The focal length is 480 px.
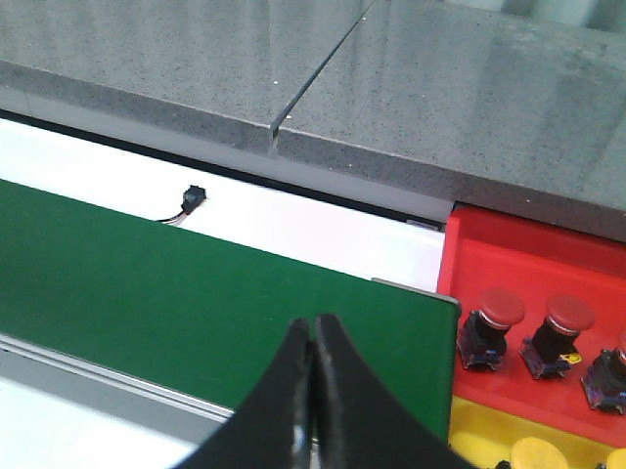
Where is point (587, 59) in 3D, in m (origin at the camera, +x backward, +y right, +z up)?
(-0.836, 0.477, 0.282)

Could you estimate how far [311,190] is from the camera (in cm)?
61.8

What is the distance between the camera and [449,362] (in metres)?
0.367

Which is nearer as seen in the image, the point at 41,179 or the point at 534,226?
the point at 534,226

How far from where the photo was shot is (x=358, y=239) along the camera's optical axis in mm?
569

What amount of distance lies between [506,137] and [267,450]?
1.944 feet

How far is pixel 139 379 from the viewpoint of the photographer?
1.105 ft

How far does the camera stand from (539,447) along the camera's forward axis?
0.313 m

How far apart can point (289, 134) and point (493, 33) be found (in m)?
0.555

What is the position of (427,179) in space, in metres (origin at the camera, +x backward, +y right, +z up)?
(-0.536, 0.131, 0.049)

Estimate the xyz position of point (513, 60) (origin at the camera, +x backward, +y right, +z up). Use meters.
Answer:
(-0.797, 0.333, 0.268)

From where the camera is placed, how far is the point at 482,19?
96.0 cm

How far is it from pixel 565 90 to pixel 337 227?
420mm

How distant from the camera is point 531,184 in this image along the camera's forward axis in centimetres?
51.2

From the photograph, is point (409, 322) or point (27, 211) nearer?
point (409, 322)

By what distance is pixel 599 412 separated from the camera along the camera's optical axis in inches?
16.32

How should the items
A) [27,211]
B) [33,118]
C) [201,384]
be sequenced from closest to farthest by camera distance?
[201,384], [27,211], [33,118]

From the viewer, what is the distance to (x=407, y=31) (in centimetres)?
86.0

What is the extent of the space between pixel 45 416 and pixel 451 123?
522mm

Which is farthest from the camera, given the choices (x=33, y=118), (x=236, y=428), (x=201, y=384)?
(x=33, y=118)

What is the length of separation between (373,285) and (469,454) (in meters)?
0.151

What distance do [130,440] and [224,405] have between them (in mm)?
102
